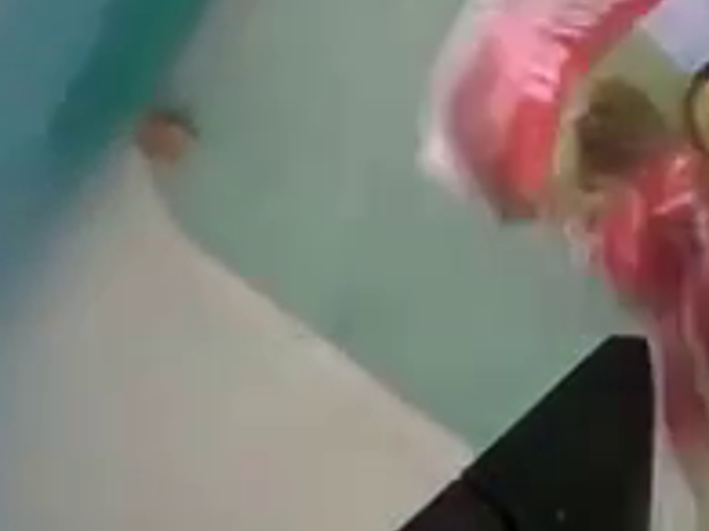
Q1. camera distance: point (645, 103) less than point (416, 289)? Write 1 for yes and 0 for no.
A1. 1

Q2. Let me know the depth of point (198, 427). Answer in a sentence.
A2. In camera coordinates, point (198, 427) has a depth of 175 mm.

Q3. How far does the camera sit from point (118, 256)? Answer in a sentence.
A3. From the viewpoint of this photo, point (118, 256) is 171 mm away.

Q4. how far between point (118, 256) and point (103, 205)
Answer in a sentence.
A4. Point (118, 256) and point (103, 205) are 7 mm apart.

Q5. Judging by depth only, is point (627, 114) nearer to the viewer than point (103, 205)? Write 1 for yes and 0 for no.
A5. 1

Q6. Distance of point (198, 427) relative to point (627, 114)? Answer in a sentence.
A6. The real-world distance between point (627, 114) and point (198, 427) is approximately 101 mm.

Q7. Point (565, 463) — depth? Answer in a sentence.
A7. The camera is separated from point (565, 463) by 78 mm.

